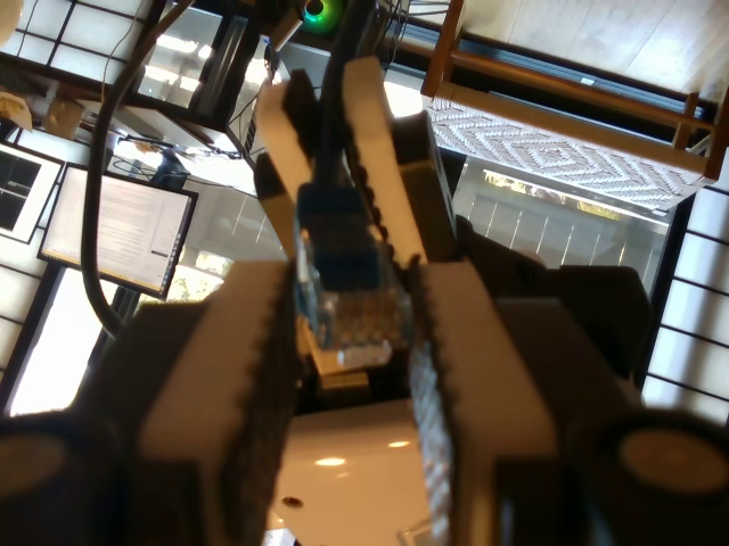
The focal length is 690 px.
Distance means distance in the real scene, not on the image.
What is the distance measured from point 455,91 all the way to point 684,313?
108.4 cm

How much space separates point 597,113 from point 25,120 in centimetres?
175.2

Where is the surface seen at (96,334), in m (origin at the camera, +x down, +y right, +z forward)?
(0.185, -0.854, 2.245)

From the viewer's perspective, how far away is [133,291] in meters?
2.209

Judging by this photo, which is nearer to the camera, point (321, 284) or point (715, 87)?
point (321, 284)

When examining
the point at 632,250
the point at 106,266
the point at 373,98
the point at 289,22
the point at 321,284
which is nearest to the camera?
the point at 321,284

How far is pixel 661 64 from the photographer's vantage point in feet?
7.213

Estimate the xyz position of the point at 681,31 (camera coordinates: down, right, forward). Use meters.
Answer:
(-0.710, 0.922, 2.017)

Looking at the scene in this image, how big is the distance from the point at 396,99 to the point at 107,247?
114.8 cm

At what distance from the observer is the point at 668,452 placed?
0.205 ft

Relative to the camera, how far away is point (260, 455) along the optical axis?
0.076m

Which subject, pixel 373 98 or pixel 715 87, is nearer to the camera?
pixel 373 98

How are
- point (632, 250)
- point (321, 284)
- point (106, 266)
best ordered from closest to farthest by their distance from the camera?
1. point (321, 284)
2. point (106, 266)
3. point (632, 250)

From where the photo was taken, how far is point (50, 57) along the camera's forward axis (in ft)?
7.810

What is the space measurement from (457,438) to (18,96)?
7.244 ft

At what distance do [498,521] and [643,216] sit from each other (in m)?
2.601

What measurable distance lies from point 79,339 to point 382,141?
2301 mm

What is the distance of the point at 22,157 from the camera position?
219.9cm

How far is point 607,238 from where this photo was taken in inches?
100.99

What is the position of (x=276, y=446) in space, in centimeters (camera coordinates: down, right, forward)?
(1.8, -0.9, 7.6)

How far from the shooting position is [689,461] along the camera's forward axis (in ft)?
0.202

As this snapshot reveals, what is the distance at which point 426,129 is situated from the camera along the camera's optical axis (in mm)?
148

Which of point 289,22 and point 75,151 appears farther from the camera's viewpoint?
point 75,151
